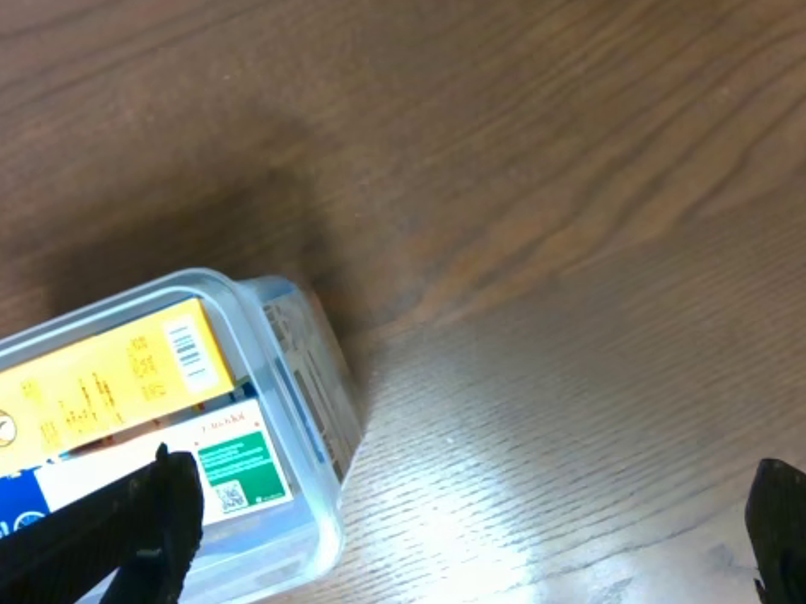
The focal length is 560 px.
- What's the lateral misalignment of the yellow box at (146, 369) relative to the jaws (centimeters)?
- Maybe 13.1 centimeters to the left.
- distance from camera to the yellow box (centimeters)?
- It's roughly 21.9 centimeters from the lens.
- Which way, up or down in its own camera frame, should the end effector shift to point directly at the container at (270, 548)?
- Move down in the image.
- Which way is the container from the fingertips, left or right, and how far (centimeters)?
- 9.5 centimeters to the left, more or less.
- Advance the TCP 7.6 centimeters along its approach direction: would it remain short of the container? Answer yes or no.
- yes
